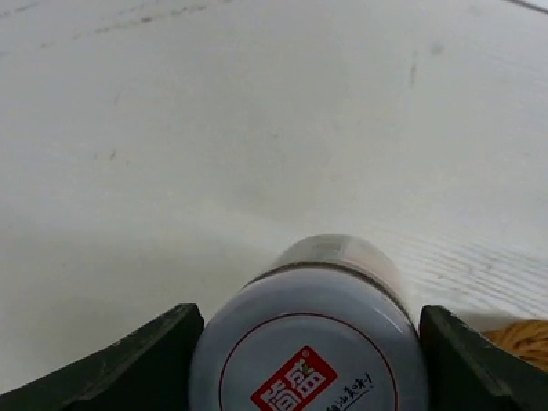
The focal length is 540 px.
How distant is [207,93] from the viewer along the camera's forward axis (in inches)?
14.05

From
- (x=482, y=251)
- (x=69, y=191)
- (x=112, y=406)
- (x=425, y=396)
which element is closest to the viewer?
(x=112, y=406)

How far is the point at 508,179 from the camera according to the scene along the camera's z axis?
1.102 feet

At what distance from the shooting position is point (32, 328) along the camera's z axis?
1.123 ft

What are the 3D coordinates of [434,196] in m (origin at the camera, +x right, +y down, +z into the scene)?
(0.102, -0.006, 0.337)

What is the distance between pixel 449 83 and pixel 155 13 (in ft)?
0.640

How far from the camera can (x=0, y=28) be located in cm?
37.2

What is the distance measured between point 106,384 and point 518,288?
29.8cm

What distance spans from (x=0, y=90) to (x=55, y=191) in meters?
0.074

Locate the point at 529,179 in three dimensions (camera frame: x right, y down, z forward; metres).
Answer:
(0.164, -0.017, 0.335)

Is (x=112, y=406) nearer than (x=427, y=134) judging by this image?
Yes

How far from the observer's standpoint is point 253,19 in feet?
1.188

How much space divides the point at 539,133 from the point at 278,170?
17.1 centimetres

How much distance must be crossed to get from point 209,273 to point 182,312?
20.2cm

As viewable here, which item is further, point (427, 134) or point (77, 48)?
point (77, 48)

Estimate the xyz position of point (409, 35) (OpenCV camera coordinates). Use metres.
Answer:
(0.088, -0.111, 0.354)

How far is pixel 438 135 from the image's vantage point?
1.125ft

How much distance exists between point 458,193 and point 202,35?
194 mm

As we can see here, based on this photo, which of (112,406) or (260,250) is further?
(260,250)

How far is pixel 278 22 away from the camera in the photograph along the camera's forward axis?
1.184 feet

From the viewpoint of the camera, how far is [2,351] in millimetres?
342

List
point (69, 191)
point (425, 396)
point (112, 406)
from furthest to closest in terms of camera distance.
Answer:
1. point (69, 191)
2. point (425, 396)
3. point (112, 406)

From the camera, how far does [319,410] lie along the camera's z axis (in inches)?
4.85
